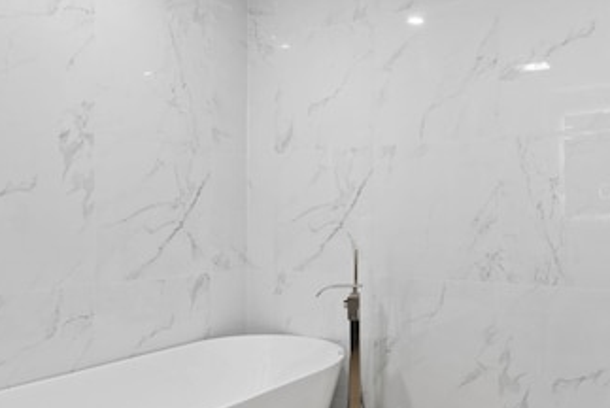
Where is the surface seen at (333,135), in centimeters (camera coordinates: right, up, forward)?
(17, 35, 280)

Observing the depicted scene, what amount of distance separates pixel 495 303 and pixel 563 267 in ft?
1.09

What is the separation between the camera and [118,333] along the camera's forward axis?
2.52m

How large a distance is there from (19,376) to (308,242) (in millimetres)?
1354

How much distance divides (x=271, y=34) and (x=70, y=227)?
1.47 m

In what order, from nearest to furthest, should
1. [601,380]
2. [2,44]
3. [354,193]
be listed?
[601,380], [2,44], [354,193]

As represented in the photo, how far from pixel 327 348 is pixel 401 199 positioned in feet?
2.65

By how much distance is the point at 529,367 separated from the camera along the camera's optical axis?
2094 mm

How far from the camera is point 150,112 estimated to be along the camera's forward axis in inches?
107

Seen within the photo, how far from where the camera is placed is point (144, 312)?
263 cm

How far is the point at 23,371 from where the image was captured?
2218mm

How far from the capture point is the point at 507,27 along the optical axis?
226cm

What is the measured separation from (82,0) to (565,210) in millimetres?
2188

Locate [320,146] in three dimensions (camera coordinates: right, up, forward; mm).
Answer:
(101, 293, 2850)

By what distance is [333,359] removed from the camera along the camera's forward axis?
228 cm

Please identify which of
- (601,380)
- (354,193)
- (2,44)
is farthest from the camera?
(354,193)

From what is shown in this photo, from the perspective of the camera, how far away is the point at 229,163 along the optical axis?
308 cm

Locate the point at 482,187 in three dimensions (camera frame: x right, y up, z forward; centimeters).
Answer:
(79, 7, 227)

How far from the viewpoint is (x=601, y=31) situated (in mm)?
2002

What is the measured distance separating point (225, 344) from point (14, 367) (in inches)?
35.1

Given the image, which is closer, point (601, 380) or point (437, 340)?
point (601, 380)

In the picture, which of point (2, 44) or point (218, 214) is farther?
point (218, 214)
